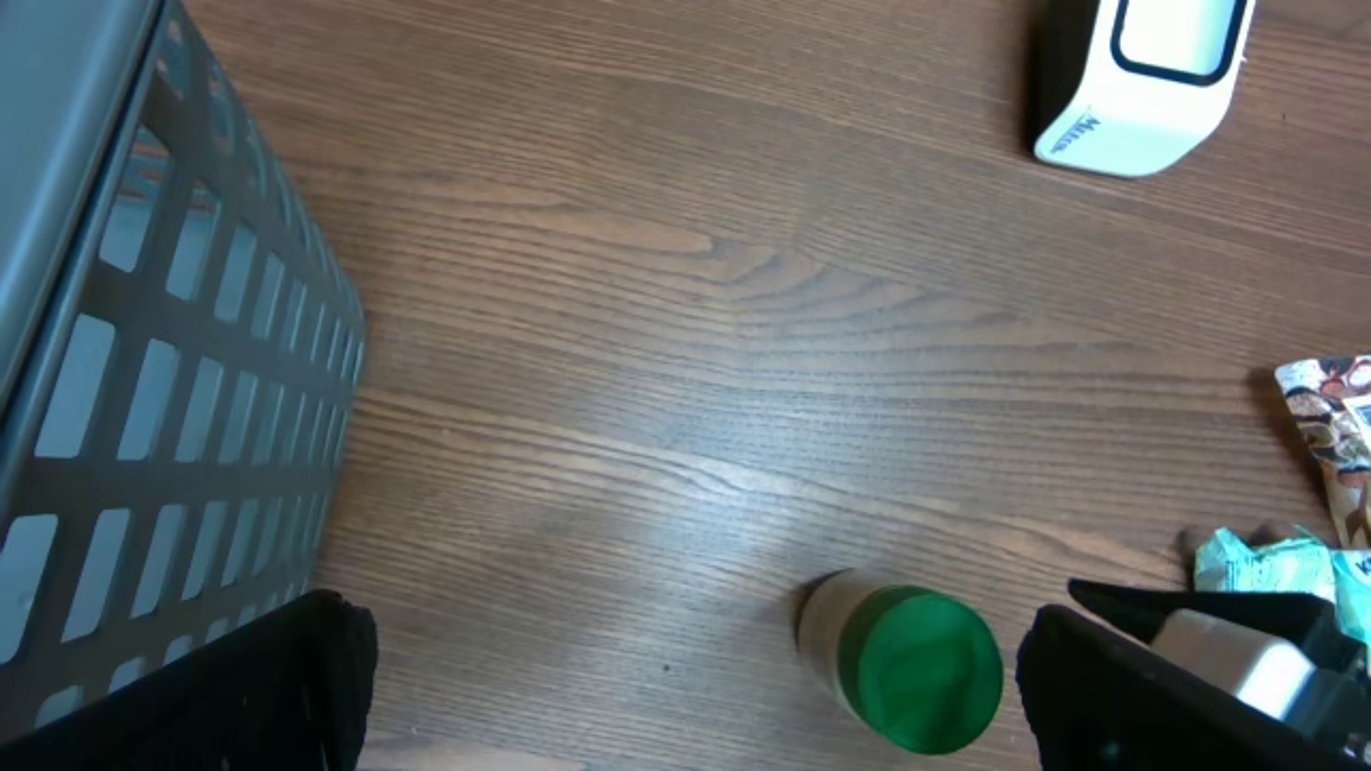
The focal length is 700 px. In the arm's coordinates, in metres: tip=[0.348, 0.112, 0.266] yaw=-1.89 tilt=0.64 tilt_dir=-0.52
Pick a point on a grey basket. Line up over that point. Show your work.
Grey basket: at (183, 345)
Where the gripper would land: (607, 537)
Error right in the image ≈ -0.104 m
Error up in the image ≈ 0.051 m
Image right, in the arm's axes = (cos(yaw), sin(yaw)) = (cos(-1.89), sin(-1.89)) = (-0.314, -0.949)
Image up, in the arm's axes = (-sin(yaw), cos(yaw)) = (0.949, -0.314)
Move = error right * image right + error up * image up = -0.104 * (-0.314, -0.949) + 0.051 * (0.949, -0.314) = (0.081, 0.083) m
New position = tip + move = (0.348, 0.112) + (0.081, 0.083) = (0.429, 0.195) m
Distance to move = sqrt(0.081^2 + 0.083^2) = 0.116 m
Lined up before the move (within 0.02 m)? 0.116 >= 0.02, so no
